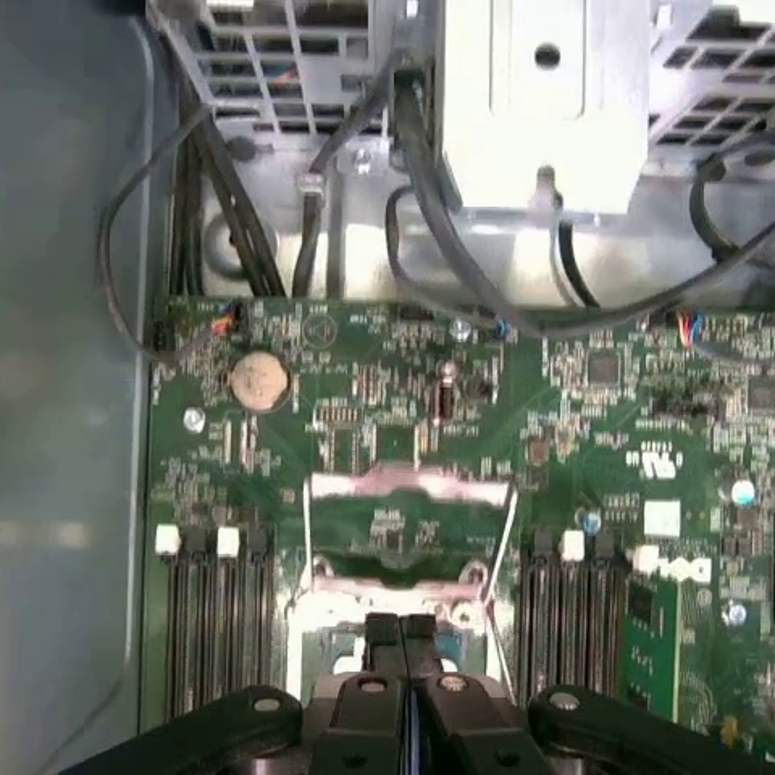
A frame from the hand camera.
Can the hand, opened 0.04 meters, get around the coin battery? yep
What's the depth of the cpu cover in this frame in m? 0.226 meters
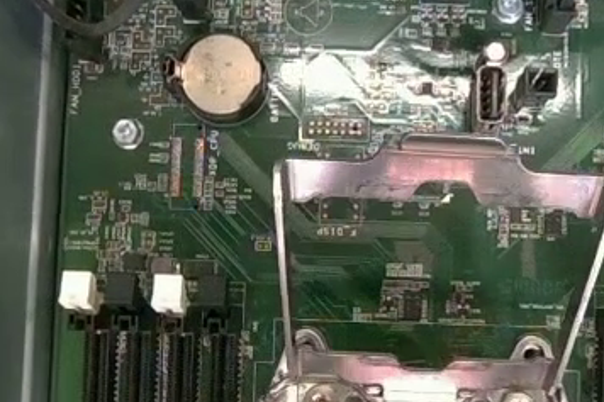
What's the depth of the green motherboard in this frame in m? 0.166 meters
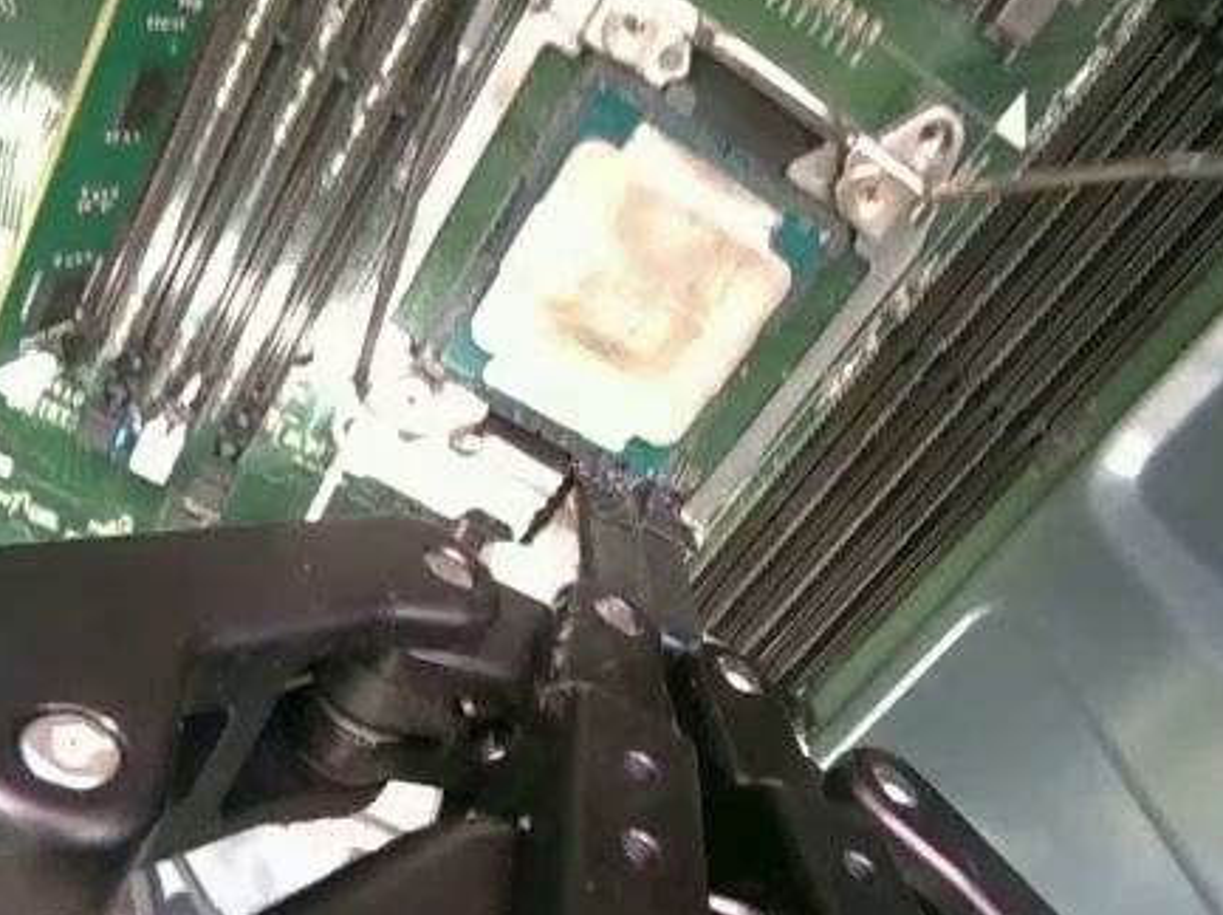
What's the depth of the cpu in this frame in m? 0.183 meters
